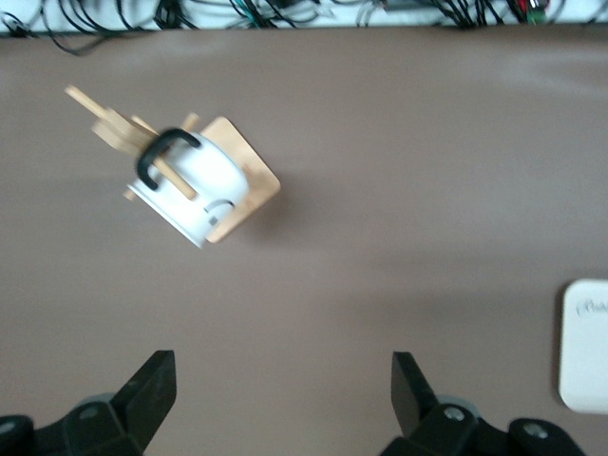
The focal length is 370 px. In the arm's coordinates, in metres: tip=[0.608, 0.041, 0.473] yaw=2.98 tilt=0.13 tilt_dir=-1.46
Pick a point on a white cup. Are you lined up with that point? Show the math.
White cup: at (212, 173)
Spot straight below the gripper: (311, 276)
Gap right in the image ~ -0.088 m
Gap up in the image ~ 0.128 m
Image right, in the arm's axes = (cos(yaw), sin(yaw)) = (cos(2.98), sin(2.98)) = (-0.987, 0.161)
Image up, in the arm's axes = (-sin(yaw), cos(yaw)) = (-0.161, -0.987)
Move = gap right * image right + gap up * image up = -0.088 * (-0.987, 0.161) + 0.128 * (-0.161, -0.987) = (0.066, -0.141) m
New position = tip + move = (0.608, 0.041) + (0.066, -0.141) = (0.674, -0.100) m
Distance to move = sqrt(0.066**2 + (-0.141)**2) = 0.156 m
Lined up (within 0.02 m)? 0.156 >= 0.02, so no
